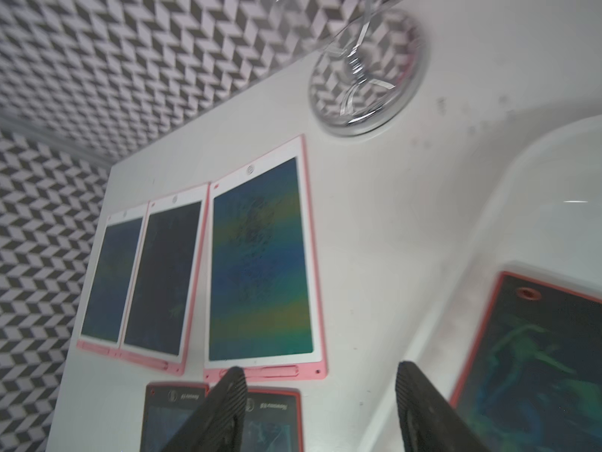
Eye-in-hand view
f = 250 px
Estimate how far from the lens pixel (468,351) is. Measure in cm.
=> 18.7
Estimate how far from the lens pixel (88,308) is. Measure in cm.
=> 50.4
Estimate how far from the lens pixel (336,256) is. Measure in cm.
=> 26.2
